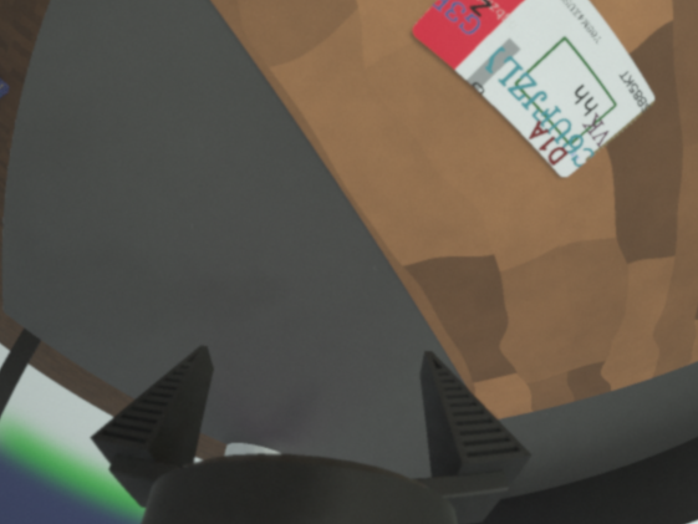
(1) Using depth, how far is the card seen at column 539, row 59 from the spot at column 264, row 336? Use a full sentence.
Solution: Measured in 3D, the distance from the card seen at column 539, row 59 to the spot at column 264, row 336 is 0.217 metres.
(2) Kindly provide the distance between the spot at column 406, row 428 and the spot at column 460, row 163. Use a full sentence.
Solution: Measured point to point, the spot at column 406, row 428 and the spot at column 460, row 163 are 0.266 metres apart.
(3) How far does the camera sit from the card seen at column 539, row 59? Use a full sentence.
Solution: The distance from the camera to the card seen at column 539, row 59 is 0.108 metres.
(4) Distance to the spot at column 55, row 321 exceeds distance to the spot at column 460, row 163 by how much? Use a full sentence.
Solution: Taking the spot at column 460, row 163 as the reference, the spot at column 55, row 321 is farther away by 0.142 metres.
(5) depth from camera for the spot at column 530, row 28
Use a full sentence.
Solution: From the look of it, the spot at column 530, row 28 is 0.101 metres from the camera.
(6) What's the depth to the spot at column 264, row 336? Use a full sentence.
Solution: The spot at column 264, row 336 is at a depth of 0.243 metres.
